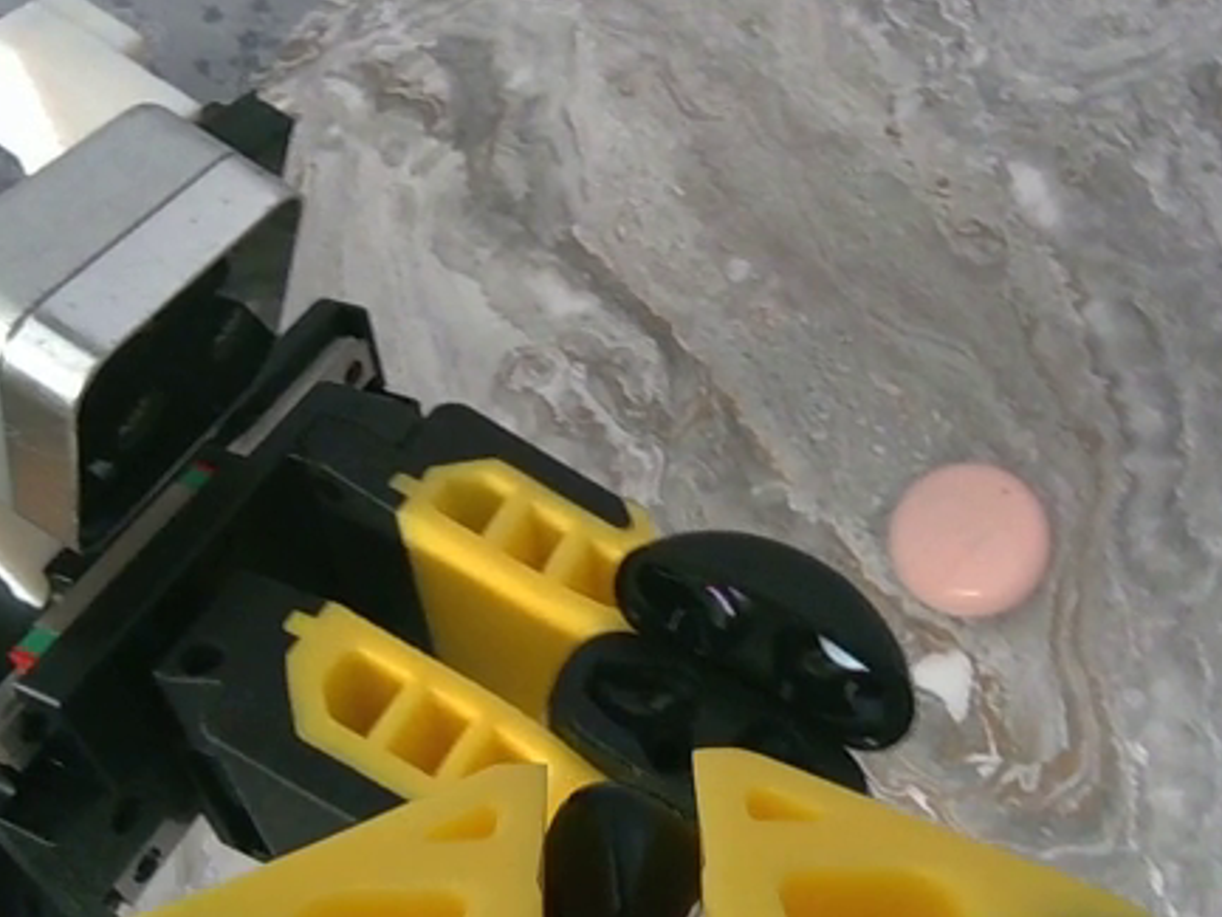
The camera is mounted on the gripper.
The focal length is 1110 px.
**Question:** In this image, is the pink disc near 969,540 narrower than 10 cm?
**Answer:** Yes.

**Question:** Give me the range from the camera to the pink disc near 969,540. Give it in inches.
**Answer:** 13.4 in.

